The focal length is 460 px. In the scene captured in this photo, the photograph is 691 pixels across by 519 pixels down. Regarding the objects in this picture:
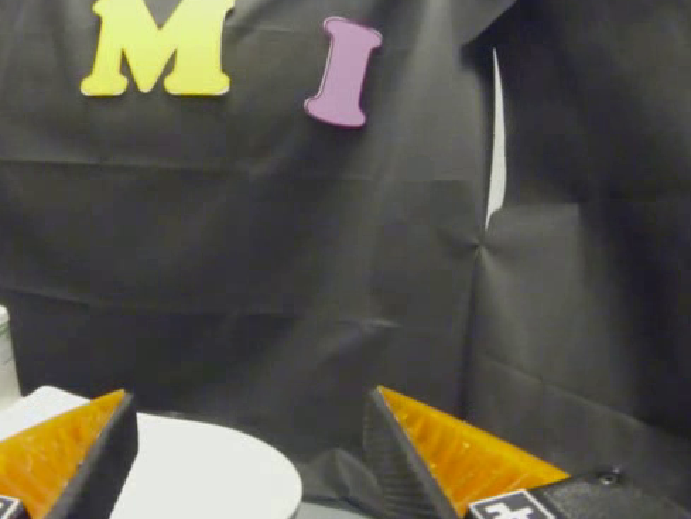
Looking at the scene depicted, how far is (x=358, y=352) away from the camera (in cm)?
110.6

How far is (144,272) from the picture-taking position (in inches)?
40.42

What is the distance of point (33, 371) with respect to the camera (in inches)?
40.77

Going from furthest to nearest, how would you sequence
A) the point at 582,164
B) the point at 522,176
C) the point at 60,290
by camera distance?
the point at 60,290 → the point at 522,176 → the point at 582,164

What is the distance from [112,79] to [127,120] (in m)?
0.135

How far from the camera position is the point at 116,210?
0.995 meters

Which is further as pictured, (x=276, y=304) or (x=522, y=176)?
(x=276, y=304)

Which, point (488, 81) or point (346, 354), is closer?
point (488, 81)

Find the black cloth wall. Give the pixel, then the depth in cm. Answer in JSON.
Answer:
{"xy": [221, 242], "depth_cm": 103.9}

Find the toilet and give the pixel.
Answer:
(190, 488)

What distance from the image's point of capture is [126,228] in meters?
1.006

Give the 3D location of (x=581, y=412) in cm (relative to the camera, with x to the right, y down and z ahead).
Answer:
(37.6, 27.4, 59.7)

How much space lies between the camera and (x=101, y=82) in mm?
925

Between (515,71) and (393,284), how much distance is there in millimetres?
608

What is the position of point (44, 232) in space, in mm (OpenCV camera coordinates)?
(-766, -65, 985)

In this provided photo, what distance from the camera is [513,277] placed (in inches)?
32.50

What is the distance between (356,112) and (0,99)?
0.968m

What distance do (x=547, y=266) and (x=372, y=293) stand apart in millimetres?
461

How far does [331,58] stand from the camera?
977 mm
